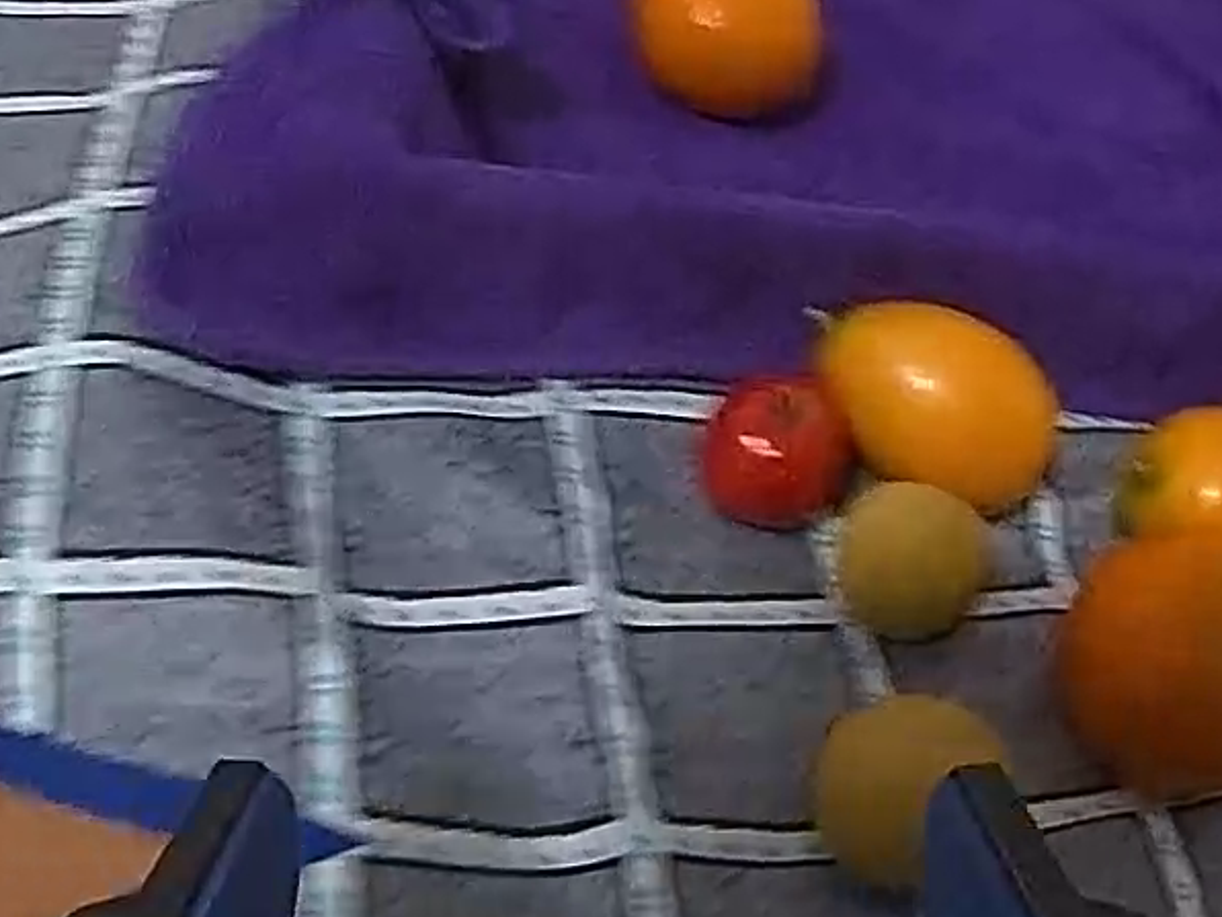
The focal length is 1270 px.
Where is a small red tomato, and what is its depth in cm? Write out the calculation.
Location: (774, 452)
Opposite edges: (709, 503), (832, 410)
Span in pixels = √((832 - 709)² + (503 - 410)²) = 154 px
Physical span ≈ 2.4 cm
Distance from the camera = focal length · physical span / span in pixels = 1270 · 2.4 / 154 = 19.8 cm
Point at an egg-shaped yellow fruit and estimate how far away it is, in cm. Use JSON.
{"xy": [938, 401], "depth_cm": 19.5}
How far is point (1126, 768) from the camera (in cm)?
17.6
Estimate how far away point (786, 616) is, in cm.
19.3
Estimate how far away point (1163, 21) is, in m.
0.346
